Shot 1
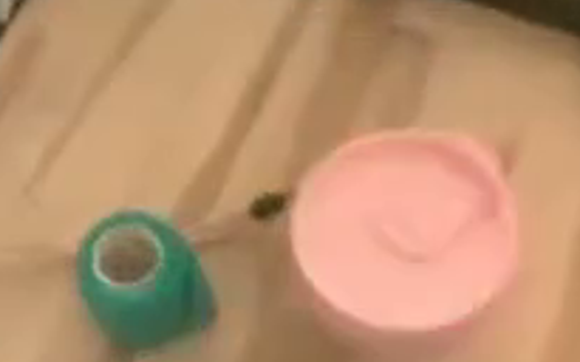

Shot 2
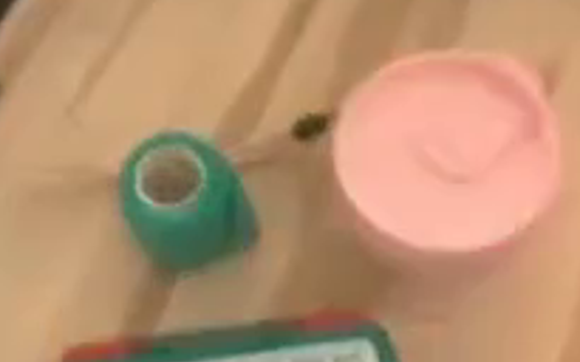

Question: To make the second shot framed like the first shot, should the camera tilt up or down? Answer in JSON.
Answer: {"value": "up"}

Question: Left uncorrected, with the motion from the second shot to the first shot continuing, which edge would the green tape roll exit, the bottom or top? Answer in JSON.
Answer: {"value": "bottom"}

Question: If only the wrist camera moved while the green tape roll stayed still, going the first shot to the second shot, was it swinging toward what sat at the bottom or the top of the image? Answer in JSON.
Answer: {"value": "the bottom"}

